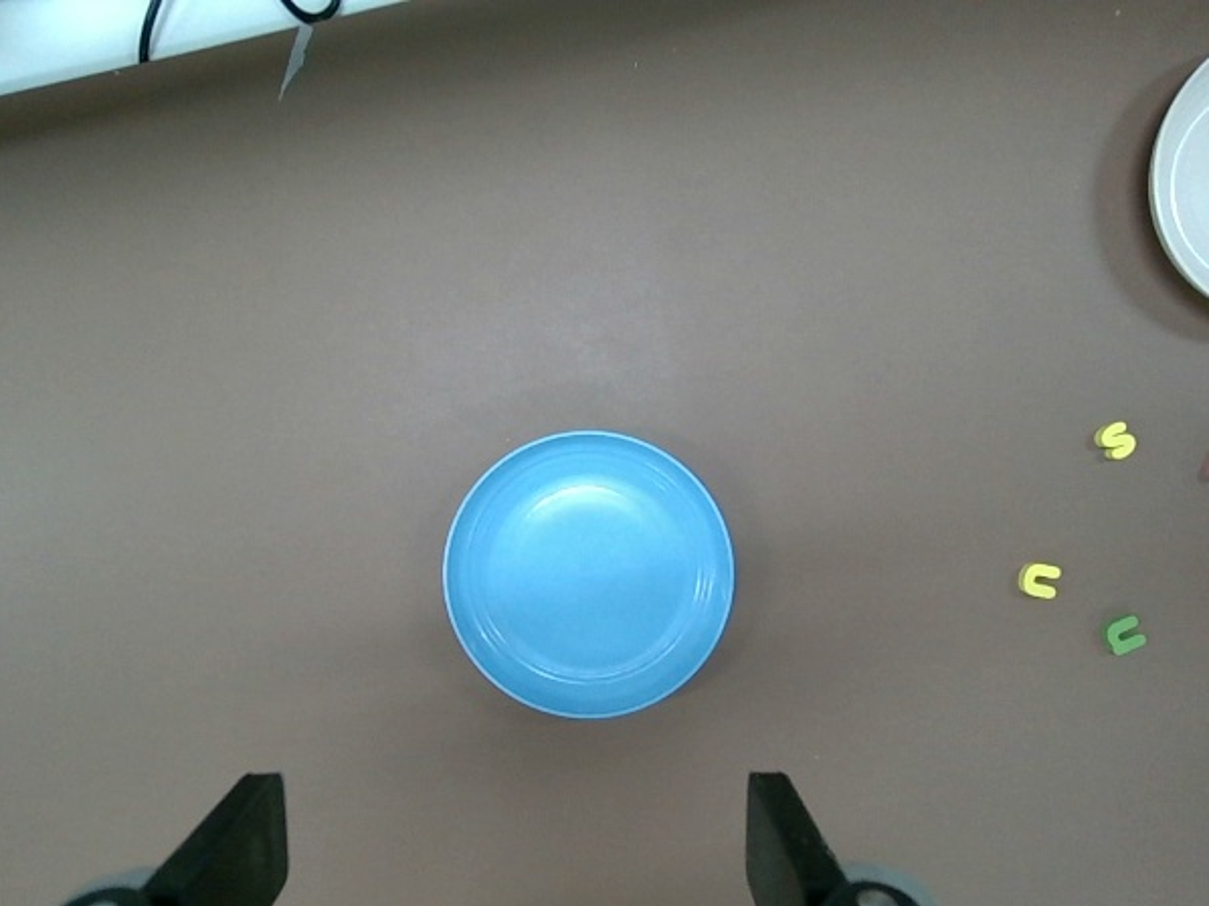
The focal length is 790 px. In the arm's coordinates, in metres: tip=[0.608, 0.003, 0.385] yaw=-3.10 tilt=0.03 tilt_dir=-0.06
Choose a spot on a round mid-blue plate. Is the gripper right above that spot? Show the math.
Round mid-blue plate: pixel (587, 547)
Going straight down, the gripper lands at: (571, 536)
Gap right in the picture: about 0.011 m
Gap up in the picture: about -0.007 m
Picture right, in the arm's axes = (cos(yaw), sin(yaw)) = (cos(-3.10), sin(-3.10)) = (-0.999, -0.042)
Picture up, in the arm's axes = (-sin(yaw), cos(yaw)) = (0.042, -0.999)
Move = gap right * picture right + gap up * picture up = 0.011 * (-0.999, -0.042) + (-0.007) * (0.042, -0.999) = (-0.011, 0.007) m
New position = tip + move = (0.608, 0.003) + (-0.011, 0.007) = (0.597, 0.010) m
Distance to move = sqrt((-0.011)^2 + 0.007^2) = 0.013 m
Lined up (within 0.02 m)? 0.013 < 0.02, so yes
